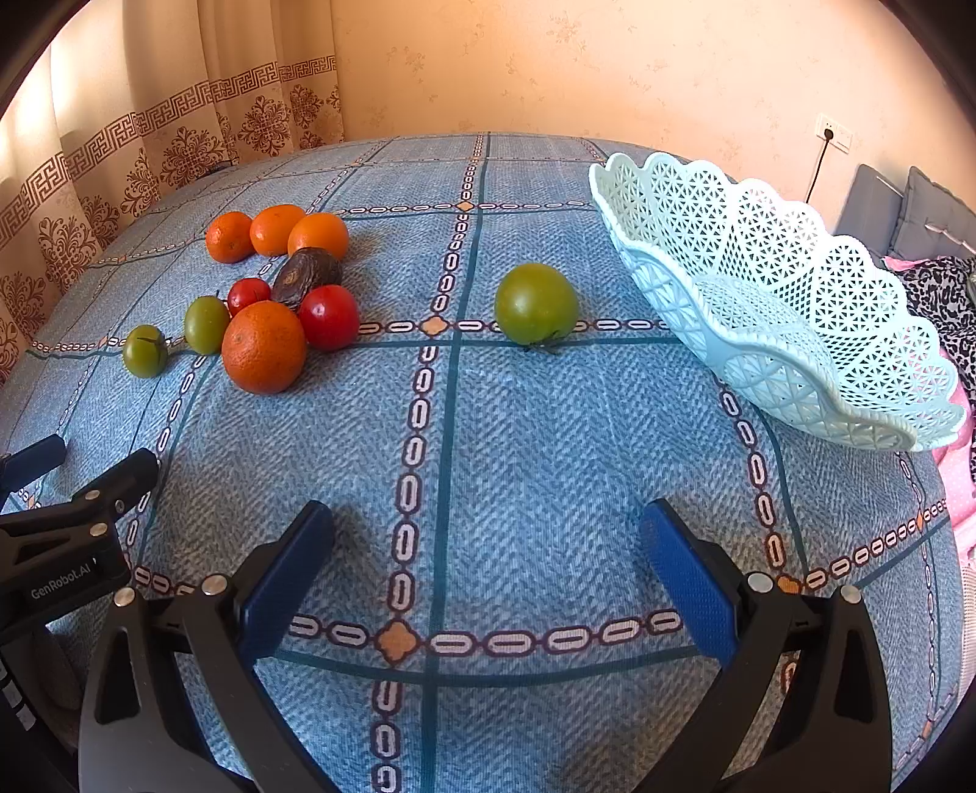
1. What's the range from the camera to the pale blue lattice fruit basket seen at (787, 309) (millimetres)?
167 mm
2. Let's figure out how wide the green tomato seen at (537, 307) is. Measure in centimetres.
3.3 cm
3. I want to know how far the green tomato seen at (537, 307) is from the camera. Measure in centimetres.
13.7 cm
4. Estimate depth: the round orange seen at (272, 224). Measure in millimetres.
195 mm
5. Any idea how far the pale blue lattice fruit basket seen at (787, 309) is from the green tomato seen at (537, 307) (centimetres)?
16.9 cm
